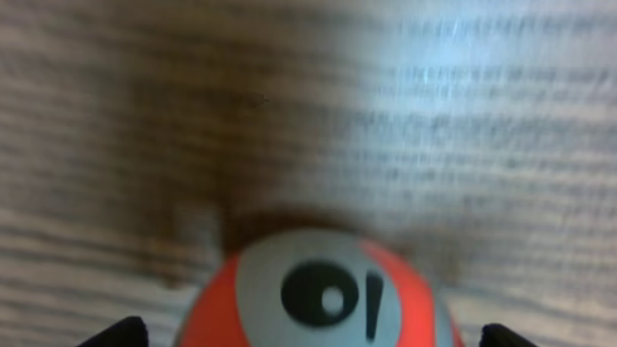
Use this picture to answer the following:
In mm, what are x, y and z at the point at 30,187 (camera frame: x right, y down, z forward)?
(-71, 4, 104)

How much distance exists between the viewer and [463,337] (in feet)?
0.369

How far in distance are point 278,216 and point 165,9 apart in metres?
0.055

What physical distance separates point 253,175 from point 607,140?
8.9 centimetres

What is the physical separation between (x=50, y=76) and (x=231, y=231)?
0.186 ft

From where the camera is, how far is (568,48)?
9.5cm

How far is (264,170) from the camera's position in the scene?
0.102m

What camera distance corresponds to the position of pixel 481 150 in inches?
3.97

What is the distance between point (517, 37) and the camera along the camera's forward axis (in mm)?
95

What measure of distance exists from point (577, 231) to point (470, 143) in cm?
3.9

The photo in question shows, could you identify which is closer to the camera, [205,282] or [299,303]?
[299,303]

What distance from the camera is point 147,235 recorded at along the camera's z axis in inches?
4.19

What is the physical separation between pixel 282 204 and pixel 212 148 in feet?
0.072

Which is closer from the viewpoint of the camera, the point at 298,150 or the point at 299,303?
the point at 299,303

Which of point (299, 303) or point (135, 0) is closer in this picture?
point (299, 303)

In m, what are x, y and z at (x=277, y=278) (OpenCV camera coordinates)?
(-0.005, 0.017, 0.065)

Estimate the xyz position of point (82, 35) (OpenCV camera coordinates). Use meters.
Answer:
(-0.052, -0.032, 0.096)

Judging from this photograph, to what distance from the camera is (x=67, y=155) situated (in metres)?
0.102

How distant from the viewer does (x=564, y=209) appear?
0.104m

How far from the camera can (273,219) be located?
105 mm

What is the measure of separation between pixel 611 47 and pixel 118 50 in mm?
115
